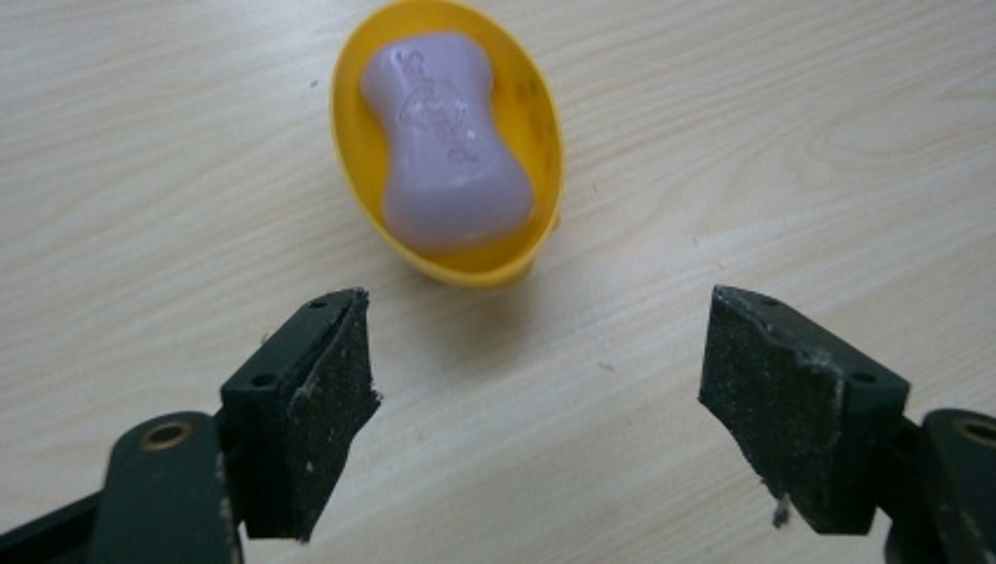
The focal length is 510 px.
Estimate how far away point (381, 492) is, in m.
0.175
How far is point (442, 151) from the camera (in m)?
0.165
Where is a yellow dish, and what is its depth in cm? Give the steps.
Position in the image: (492, 264)
Endpoints: (337, 143), (560, 143)
Size in the image = 560 - 337 = 223 px
True size ~ 7.7 cm
Depth = focal length * true size / size in the image = 510 * 7.7 / 223 = 17.6 cm
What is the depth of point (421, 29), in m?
0.198
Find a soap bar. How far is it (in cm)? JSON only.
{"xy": [459, 193], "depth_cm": 16.0}
